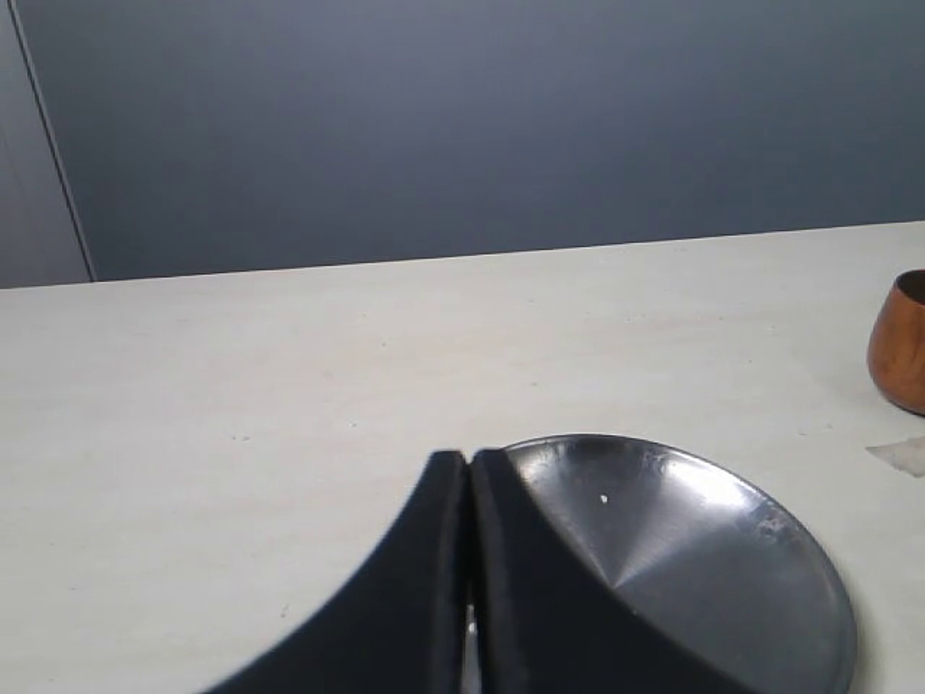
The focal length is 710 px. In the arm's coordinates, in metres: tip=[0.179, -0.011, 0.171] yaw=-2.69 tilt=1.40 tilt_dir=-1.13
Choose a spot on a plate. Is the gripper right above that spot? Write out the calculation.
Plate: at (694, 566)
Where the gripper would land: below the picture
Error right in the picture ~ 0.116 m
Error up in the picture ~ 0.150 m
Picture right, in the arm's axes = (cos(yaw), sin(yaw)) = (cos(-2.69), sin(-2.69)) = (-0.900, -0.436)
Picture up, in the arm's axes = (-sin(yaw), cos(yaw)) = (0.436, -0.900)
Move = error right * picture right + error up * picture up = 0.116 * (-0.900, -0.436) + 0.150 * (0.436, -0.900) = (-0.039, -0.186) m
New position = tip + move = (0.179, -0.011) + (-0.039, -0.186) = (0.140, -0.197) m
Length of the move = sqrt((-0.039)**2 + (-0.186)**2) = 0.190 m
Lined up (within 0.02 m)? 0.190 >= 0.02, so no
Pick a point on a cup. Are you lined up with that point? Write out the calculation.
Cup: at (899, 340)
Where the gripper would land: below the picture
Error right in the picture ~ 0.278 m
Error up in the picture ~ 0.293 m
Picture right, in the arm's axes = (cos(yaw), sin(yaw)) = (cos(-2.69), sin(-2.69)) = (-0.900, -0.436)
Picture up, in the arm's axes = (-sin(yaw), cos(yaw)) = (0.436, -0.900)
Move = error right * picture right + error up * picture up = 0.278 * (-0.900, -0.436) + 0.293 * (0.436, -0.900) = (-0.122, -0.385) m
New position = tip + move = (0.179, -0.011) + (-0.122, -0.385) = (0.057, -0.396) m
Length of the move = sqrt((-0.122)**2 + (-0.385)**2) = 0.404 m
Lined up (within 0.02 m)? 0.404 >= 0.02, so no
